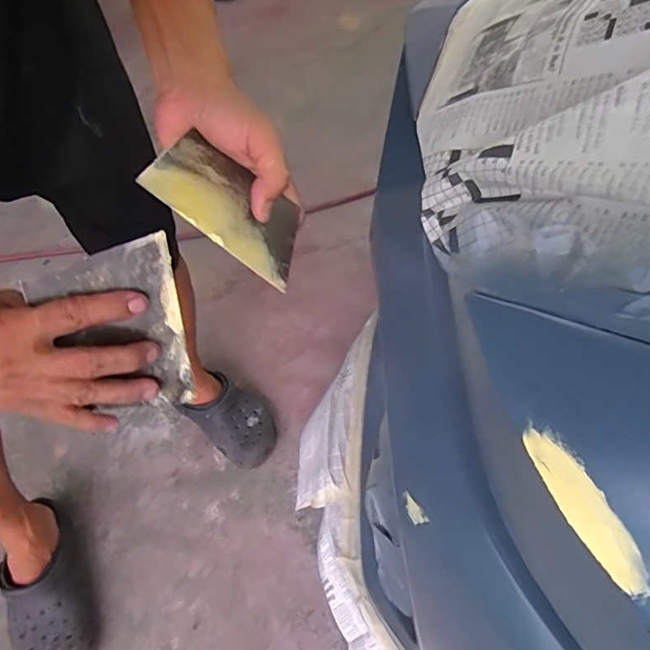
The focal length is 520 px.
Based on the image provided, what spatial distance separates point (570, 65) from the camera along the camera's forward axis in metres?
0.292

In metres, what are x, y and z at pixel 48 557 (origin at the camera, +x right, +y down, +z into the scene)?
(-0.418, 0.352, 0.785)

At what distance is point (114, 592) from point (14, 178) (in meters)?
0.650

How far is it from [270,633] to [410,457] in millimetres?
566

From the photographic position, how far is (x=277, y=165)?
0.371m

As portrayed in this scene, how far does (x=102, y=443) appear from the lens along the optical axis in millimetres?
952

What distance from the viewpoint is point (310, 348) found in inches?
43.07

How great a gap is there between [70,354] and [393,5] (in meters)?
2.585

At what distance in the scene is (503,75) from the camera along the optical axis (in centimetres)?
32.8

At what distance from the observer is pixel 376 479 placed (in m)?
0.459

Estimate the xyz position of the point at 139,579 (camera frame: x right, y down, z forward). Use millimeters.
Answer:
(-300, 410, 836)

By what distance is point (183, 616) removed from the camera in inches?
32.00

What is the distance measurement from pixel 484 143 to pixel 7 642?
37.48 inches

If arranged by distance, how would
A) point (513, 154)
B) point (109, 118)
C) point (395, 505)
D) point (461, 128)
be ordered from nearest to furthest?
point (513, 154) → point (461, 128) → point (395, 505) → point (109, 118)

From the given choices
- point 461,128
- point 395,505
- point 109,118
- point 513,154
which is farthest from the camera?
point 109,118

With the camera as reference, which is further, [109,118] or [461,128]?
[109,118]

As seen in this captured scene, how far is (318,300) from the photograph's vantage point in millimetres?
1235

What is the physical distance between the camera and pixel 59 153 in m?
0.518

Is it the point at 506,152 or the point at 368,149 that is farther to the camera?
the point at 368,149

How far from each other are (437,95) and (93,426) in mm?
368

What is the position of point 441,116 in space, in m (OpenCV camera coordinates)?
(0.083, -0.148, 0.368)

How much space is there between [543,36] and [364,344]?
0.603 m

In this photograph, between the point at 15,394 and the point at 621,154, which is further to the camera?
the point at 15,394
